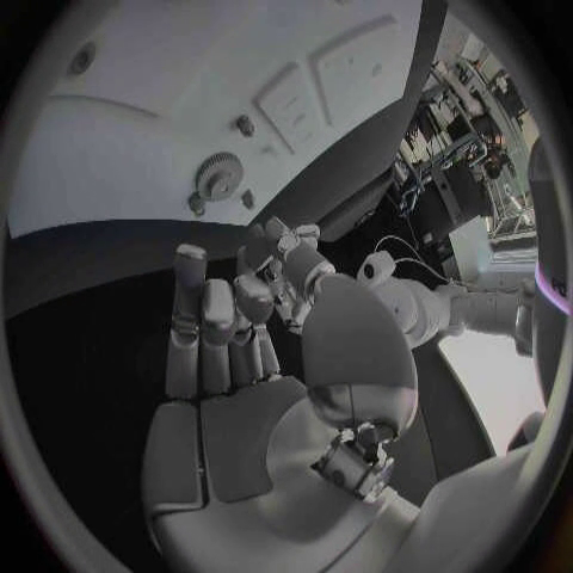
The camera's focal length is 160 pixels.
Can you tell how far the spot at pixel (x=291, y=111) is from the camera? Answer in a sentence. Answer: The camera is separated from the spot at pixel (x=291, y=111) by 13.9 centimeters.
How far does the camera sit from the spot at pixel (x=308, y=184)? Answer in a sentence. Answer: From the viewpoint of this photo, the spot at pixel (x=308, y=184) is 34.3 centimeters away.
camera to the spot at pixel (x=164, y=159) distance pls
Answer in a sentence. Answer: Seen from the camera, the spot at pixel (x=164, y=159) lies at a depth of 11.0 centimeters.
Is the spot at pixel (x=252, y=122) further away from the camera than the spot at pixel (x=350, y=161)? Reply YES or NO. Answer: NO
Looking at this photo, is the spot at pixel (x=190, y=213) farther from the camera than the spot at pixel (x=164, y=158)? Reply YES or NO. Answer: YES
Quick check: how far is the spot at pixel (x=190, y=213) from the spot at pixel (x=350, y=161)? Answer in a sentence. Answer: A straight line from the spot at pixel (x=190, y=213) to the spot at pixel (x=350, y=161) would be 36.3 centimeters long.
